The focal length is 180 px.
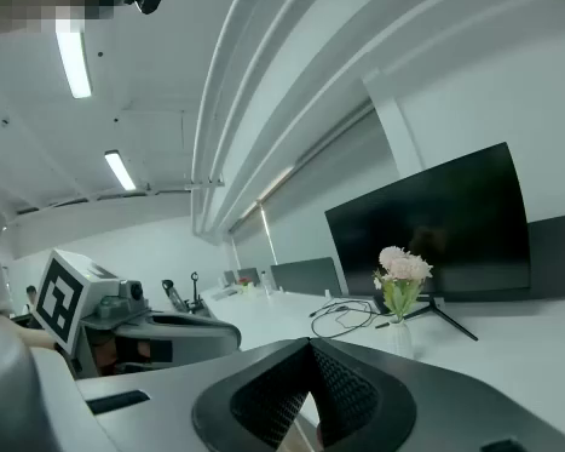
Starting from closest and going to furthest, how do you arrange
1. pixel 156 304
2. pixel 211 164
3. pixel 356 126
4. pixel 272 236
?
pixel 356 126 < pixel 211 164 < pixel 272 236 < pixel 156 304

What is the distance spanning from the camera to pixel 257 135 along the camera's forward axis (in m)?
1.329

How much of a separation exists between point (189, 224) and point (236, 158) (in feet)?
8.311

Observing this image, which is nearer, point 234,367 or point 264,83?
point 234,367

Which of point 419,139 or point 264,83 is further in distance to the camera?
point 264,83

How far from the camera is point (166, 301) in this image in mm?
3018

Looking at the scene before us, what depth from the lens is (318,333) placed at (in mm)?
626

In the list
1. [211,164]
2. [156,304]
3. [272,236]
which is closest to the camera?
[211,164]

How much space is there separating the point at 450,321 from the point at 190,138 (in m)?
3.487

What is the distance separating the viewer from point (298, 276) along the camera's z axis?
1224 millimetres

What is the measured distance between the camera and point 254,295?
5.398 ft

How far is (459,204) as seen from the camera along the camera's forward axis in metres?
0.314

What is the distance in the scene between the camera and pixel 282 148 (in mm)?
1326

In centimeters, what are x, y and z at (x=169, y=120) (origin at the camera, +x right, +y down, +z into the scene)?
(-159.7, -147.7, 226.4)

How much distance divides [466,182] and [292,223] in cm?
142.9

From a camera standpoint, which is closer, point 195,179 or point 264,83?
point 264,83

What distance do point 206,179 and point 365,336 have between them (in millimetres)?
1947

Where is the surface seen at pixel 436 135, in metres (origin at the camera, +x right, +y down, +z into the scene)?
(0.530, -0.343, 0.486)

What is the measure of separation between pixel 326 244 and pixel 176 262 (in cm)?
317.7

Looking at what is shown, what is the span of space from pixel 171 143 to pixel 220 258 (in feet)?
7.332

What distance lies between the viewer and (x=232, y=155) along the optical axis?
5.720ft

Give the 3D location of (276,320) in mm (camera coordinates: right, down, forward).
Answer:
(-43, 498, 897)

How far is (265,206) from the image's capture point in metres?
2.095
